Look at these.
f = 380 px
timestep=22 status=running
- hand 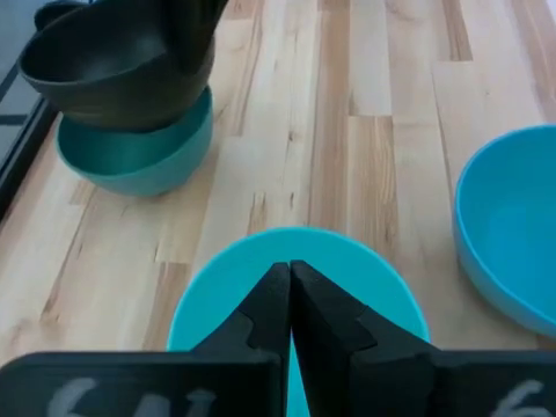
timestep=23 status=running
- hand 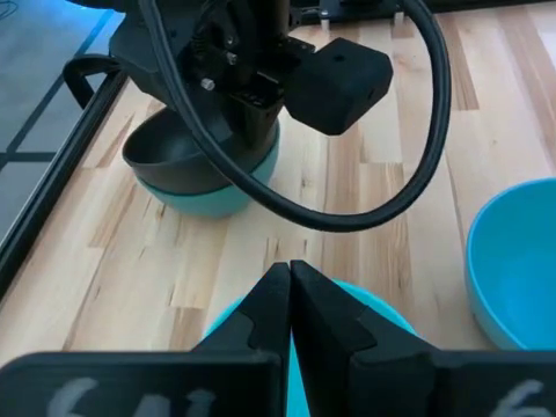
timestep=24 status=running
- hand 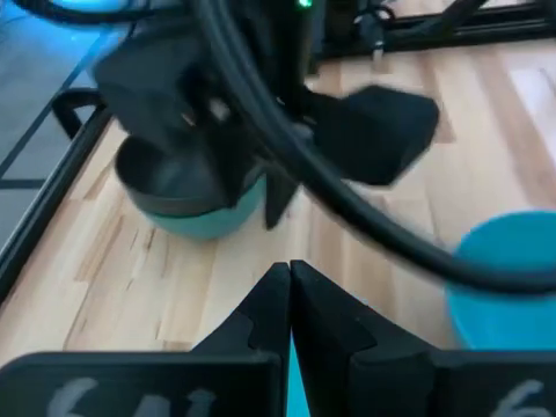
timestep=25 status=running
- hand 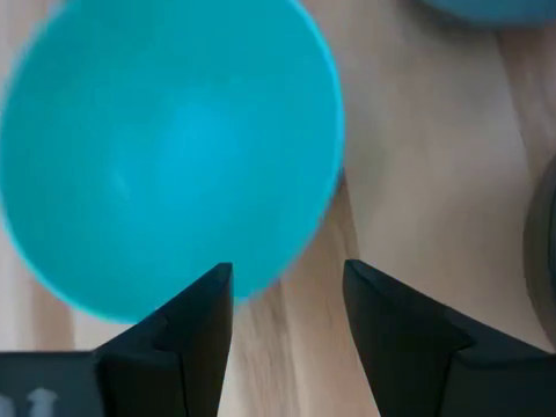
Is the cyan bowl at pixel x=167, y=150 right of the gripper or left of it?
left
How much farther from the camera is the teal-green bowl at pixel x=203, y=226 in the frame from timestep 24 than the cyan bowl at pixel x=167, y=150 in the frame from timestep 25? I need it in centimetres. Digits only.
14
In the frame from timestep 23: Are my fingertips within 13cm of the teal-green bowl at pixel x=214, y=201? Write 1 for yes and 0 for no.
0
